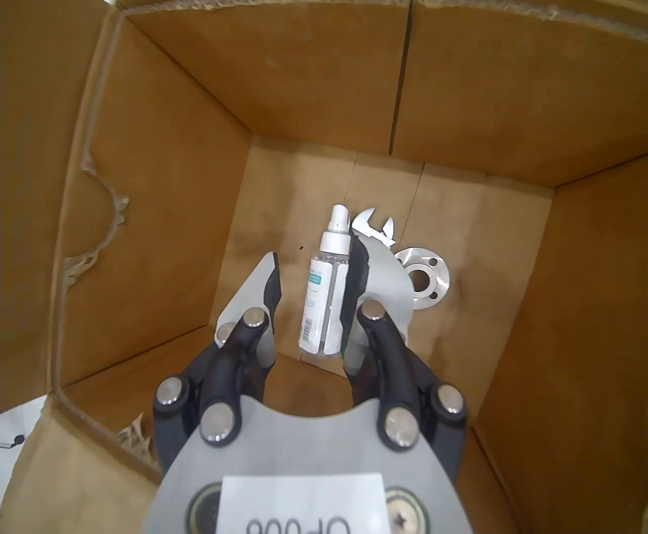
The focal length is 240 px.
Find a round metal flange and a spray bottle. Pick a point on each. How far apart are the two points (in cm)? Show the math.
Round metal flange: at (430, 275), depth ≈ 20.4 cm
Spray bottle: at (321, 298), depth ≈ 20.0 cm
Difference in the image plane ≈ 9.5 cm
Depth difference = 20.4 - 20.0 = 0.4 cm
Straight-line distance = √(difference in the image plane² + depth difference²) = √(9.5² + 0.4²) = 9.5 cm
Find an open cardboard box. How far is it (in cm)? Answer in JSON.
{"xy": [152, 151], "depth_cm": 15.9}
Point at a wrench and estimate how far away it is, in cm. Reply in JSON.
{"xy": [365, 224], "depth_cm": 22.6}
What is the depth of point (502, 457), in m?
0.161
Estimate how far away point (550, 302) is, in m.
0.164
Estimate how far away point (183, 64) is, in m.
0.156
